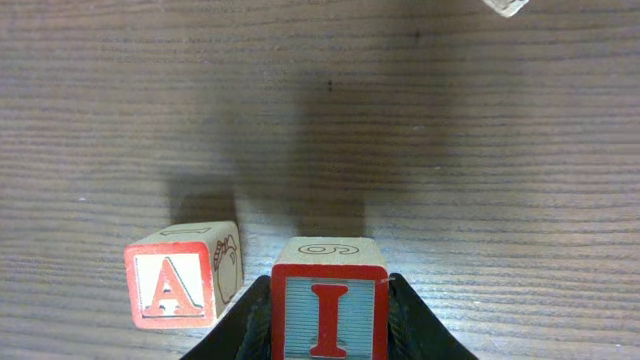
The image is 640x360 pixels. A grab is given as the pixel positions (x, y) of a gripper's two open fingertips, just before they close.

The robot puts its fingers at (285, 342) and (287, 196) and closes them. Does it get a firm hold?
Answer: No

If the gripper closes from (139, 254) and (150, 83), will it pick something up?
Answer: No

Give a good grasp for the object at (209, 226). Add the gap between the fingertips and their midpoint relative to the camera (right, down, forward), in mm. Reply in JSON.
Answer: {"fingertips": [[196, 343], [206, 173]], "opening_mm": 72, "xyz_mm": [-49, 33, 132]}

